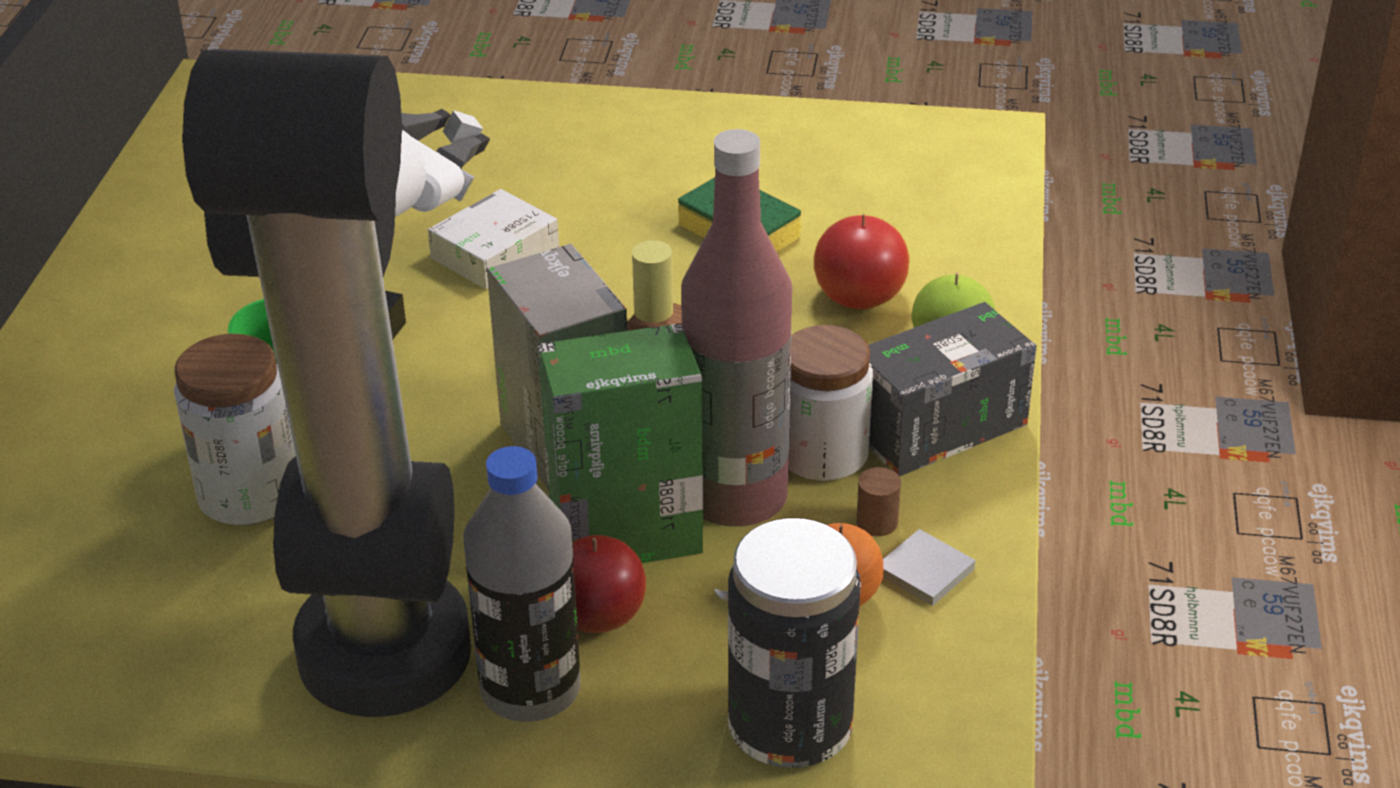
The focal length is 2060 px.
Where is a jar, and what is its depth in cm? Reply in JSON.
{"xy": [233, 426], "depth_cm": 143.3}
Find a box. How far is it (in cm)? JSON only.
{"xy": [948, 387], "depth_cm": 150.4}
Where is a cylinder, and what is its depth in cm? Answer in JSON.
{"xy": [652, 281], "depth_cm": 149.5}
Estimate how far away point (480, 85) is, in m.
1.99
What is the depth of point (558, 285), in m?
1.48
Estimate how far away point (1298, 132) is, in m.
3.07
